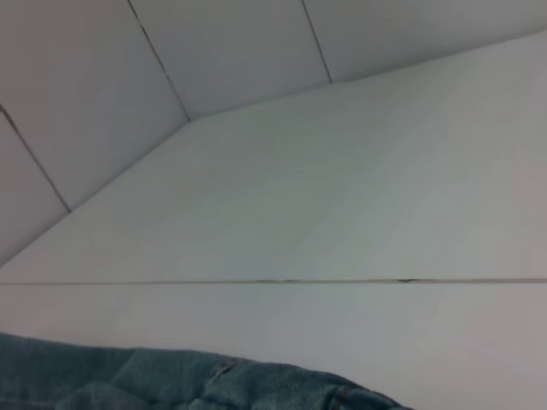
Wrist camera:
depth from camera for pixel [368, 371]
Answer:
0.324 m
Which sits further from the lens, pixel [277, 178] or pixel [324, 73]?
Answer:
pixel [324, 73]
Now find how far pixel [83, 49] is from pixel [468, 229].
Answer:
0.777 m
